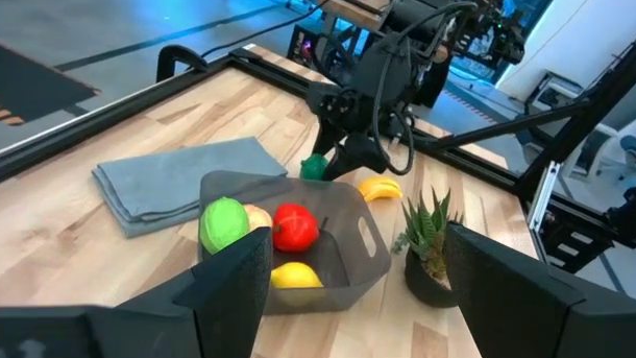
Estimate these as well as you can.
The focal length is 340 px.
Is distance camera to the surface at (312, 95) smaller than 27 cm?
no
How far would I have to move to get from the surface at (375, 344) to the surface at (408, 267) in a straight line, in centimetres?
10.9 cm
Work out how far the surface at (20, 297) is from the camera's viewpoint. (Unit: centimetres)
29.4 cm
